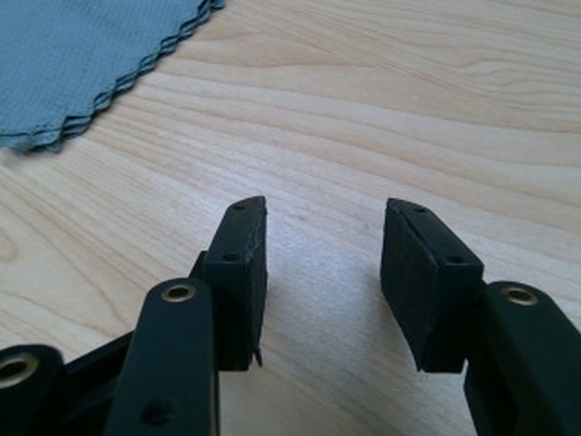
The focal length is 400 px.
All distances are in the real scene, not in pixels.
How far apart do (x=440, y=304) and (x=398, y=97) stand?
10.5cm

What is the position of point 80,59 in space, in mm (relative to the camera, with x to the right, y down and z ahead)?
(-94, -71, 176)

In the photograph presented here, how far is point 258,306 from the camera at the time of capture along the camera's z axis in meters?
0.084

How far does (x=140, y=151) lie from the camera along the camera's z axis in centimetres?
14.4

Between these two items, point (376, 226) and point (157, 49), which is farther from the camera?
point (157, 49)

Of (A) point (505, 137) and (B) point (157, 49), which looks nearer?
(A) point (505, 137)

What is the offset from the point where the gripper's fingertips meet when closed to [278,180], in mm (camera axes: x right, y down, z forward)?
(-14, -21, 22)

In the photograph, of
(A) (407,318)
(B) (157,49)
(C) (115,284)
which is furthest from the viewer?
(B) (157,49)

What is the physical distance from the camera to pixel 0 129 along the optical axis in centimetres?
15.2

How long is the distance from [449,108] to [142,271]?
124 mm

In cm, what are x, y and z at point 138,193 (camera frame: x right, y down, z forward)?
(-5.2, -0.8, 13.5)

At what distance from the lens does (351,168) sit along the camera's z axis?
13.6 centimetres

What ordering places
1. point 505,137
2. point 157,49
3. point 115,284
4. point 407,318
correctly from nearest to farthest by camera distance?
1. point 407,318
2. point 115,284
3. point 505,137
4. point 157,49

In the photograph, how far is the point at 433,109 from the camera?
0.489 feet

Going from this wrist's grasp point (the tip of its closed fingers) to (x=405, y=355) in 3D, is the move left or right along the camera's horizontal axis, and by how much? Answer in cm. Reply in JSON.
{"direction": "right", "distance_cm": 2.1}

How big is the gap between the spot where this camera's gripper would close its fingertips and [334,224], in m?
0.015

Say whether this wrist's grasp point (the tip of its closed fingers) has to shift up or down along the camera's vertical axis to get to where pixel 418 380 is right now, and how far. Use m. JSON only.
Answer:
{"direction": "down", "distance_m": 0.033}

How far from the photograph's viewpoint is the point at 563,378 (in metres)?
0.050

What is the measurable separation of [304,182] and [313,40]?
79 mm

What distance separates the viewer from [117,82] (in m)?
0.162

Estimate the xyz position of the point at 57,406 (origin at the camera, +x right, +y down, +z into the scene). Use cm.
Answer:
(-3.3, 2.6, 5.5)

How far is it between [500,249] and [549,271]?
0.014 m

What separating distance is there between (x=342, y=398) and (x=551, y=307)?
0.055 m

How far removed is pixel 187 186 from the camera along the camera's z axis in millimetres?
135

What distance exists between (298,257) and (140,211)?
0.181 ft

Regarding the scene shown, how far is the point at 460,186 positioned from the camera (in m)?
0.130
